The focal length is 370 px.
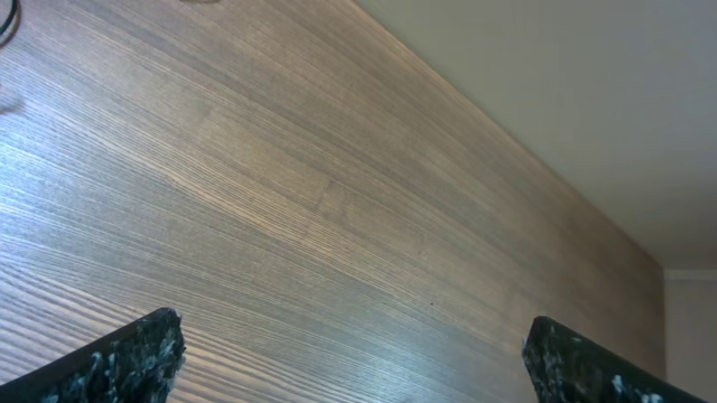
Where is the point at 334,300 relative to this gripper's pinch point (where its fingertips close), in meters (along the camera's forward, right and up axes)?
(0.346, -0.029, -0.085)

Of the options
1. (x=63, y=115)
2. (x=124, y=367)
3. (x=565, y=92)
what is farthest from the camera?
(x=565, y=92)

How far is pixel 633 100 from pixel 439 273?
40.1 cm

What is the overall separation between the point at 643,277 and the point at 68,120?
3.709 ft

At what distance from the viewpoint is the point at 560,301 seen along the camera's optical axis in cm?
67.8

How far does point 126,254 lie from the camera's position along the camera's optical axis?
340 millimetres

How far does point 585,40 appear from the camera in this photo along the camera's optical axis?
497mm

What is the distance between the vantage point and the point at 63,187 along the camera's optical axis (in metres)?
0.325

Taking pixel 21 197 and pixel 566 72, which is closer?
pixel 21 197

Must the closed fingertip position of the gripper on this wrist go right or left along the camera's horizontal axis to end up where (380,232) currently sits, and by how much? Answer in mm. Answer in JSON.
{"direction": "right", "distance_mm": 30}

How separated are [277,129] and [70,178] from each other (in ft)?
0.696

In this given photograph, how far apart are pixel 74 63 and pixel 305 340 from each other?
0.369 metres

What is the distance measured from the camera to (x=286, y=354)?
0.399 metres

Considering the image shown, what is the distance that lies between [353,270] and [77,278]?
0.282 meters

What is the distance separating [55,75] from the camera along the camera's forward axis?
338mm

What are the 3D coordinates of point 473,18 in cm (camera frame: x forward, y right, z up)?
(52.3, 16.5, 26.7)

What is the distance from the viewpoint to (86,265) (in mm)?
323

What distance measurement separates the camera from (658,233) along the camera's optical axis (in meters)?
0.824

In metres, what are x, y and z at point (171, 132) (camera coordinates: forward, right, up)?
(0.381, -0.197, 0.074)

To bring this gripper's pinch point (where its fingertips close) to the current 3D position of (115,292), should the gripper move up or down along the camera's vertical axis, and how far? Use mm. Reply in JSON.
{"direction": "down", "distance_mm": 49}

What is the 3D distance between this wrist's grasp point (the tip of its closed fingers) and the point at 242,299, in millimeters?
324

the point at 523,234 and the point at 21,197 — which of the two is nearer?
the point at 21,197

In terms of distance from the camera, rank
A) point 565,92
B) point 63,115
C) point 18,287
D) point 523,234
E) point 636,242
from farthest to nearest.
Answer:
point 636,242, point 523,234, point 565,92, point 63,115, point 18,287

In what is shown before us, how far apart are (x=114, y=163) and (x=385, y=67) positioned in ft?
1.272

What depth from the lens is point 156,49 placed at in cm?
39.0

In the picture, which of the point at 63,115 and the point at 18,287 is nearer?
the point at 18,287

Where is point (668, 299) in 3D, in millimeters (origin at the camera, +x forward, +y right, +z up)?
(910, 783, -245)
